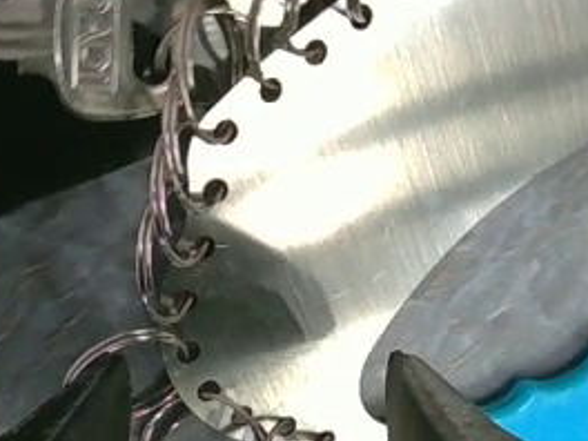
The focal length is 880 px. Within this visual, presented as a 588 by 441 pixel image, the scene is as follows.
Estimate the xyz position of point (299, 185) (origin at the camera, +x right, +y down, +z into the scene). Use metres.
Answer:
(0.001, -0.006, 0.147)

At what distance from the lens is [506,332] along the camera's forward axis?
7.18 inches

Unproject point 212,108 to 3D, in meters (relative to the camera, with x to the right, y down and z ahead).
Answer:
(-0.013, -0.018, 0.138)

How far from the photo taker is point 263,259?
149 millimetres

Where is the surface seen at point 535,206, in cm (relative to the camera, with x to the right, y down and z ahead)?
(4.8, -0.3, 17.6)

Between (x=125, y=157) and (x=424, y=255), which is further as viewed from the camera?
(x=424, y=255)

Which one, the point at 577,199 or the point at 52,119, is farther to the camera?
the point at 577,199

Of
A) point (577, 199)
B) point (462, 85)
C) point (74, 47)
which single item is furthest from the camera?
point (577, 199)

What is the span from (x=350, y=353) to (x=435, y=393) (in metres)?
0.036

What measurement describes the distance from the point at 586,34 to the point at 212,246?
0.257ft

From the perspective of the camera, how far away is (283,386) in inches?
6.24

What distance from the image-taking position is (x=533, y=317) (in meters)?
0.184

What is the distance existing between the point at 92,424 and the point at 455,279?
0.277ft

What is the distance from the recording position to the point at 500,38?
15.4cm

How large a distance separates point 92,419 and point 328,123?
0.062m

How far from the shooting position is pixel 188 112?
0.137m

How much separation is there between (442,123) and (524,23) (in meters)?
0.022

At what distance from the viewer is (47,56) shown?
0.130 meters

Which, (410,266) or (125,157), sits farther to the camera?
(410,266)

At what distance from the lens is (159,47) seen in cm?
13.6

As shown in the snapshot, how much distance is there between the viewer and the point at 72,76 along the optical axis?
0.433 ft

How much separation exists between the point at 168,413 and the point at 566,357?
0.295ft

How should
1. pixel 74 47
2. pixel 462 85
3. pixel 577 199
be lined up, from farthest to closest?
pixel 577 199 → pixel 462 85 → pixel 74 47
